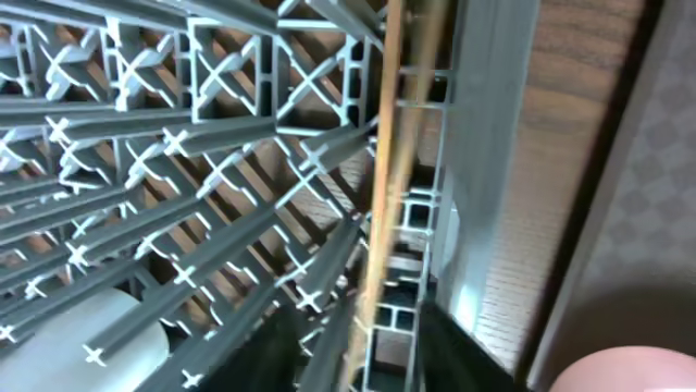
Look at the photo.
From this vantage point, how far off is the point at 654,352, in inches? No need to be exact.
7 inches, roughly.
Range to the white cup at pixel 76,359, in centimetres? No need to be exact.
That's 20 centimetres.
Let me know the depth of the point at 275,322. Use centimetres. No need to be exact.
I'd say 8 centimetres.
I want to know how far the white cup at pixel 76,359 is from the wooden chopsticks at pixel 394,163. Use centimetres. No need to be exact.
Looks like 21 centimetres.
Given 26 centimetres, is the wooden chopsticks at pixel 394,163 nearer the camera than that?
Yes
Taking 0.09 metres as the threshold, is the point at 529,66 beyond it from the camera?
Yes
